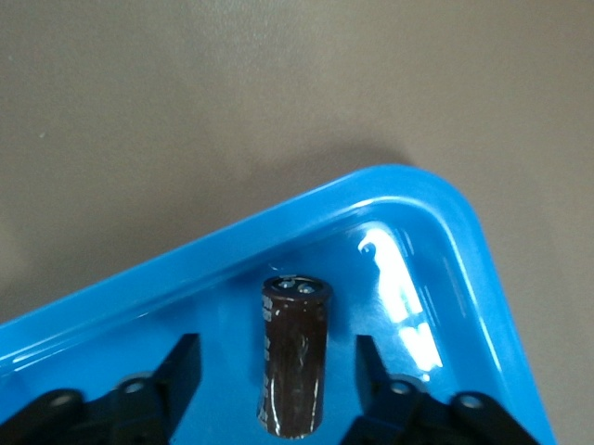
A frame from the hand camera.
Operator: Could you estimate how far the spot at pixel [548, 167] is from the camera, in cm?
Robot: 16.0 cm
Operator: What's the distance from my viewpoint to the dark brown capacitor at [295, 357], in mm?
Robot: 140 mm
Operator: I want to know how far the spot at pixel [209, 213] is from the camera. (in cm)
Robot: 16.1 cm
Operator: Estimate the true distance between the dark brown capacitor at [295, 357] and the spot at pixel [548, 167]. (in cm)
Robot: 13.9 cm
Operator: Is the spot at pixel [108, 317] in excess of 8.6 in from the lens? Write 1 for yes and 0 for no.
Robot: 0
